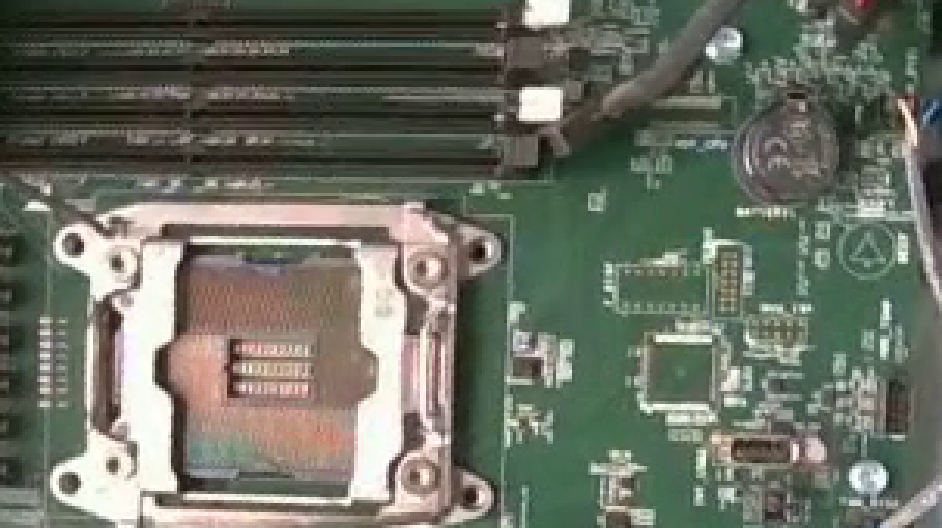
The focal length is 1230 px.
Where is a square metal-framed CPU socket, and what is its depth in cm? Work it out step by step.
Position in the image: (272, 340)
Edges: (86, 364), (453, 371)
Apparent size = √((453 - 86)² + (371 - 364)²) = 367 px
Real size ≈ 8.4 cm
Distance = focal length · real size / apparent size = 1230 · 8.4 / 367 = 28.2 cm
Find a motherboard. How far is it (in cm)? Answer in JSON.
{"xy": [219, 439], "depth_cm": 28.3}
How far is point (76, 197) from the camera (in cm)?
28.8
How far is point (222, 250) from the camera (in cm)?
28.1
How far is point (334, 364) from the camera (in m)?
0.28
